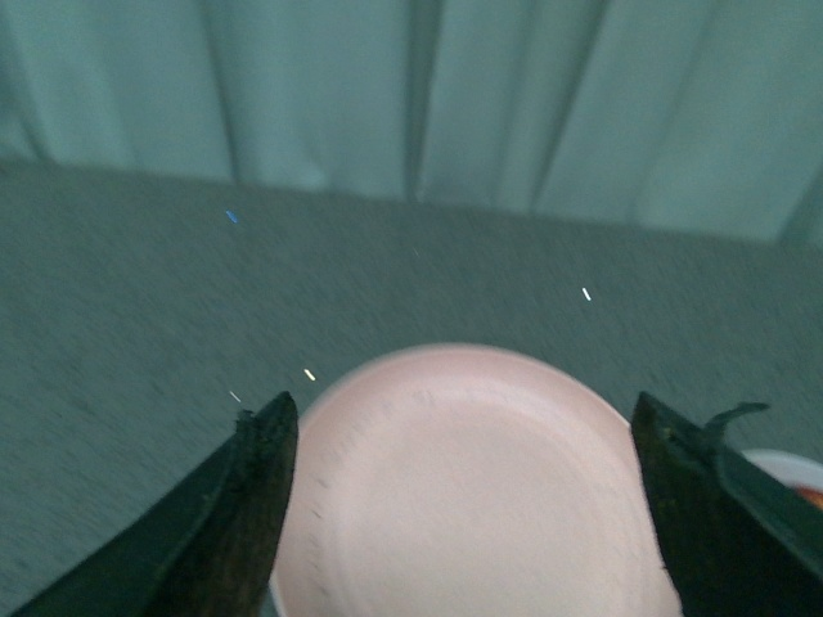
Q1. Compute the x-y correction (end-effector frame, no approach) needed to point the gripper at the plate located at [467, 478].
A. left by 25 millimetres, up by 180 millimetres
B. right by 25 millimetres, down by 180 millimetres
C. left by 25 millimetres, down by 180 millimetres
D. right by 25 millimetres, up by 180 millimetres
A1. B. right by 25 millimetres, down by 180 millimetres

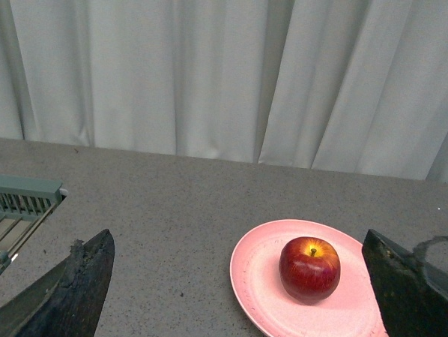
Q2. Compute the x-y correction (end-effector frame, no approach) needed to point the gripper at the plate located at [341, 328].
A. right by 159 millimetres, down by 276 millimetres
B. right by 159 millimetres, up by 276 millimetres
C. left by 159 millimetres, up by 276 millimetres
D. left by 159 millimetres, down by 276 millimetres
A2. A. right by 159 millimetres, down by 276 millimetres

